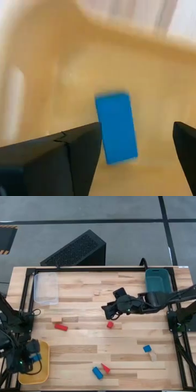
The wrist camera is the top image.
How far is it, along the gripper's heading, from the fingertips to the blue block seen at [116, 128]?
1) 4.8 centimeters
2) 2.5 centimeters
1
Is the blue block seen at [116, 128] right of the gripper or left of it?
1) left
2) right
1
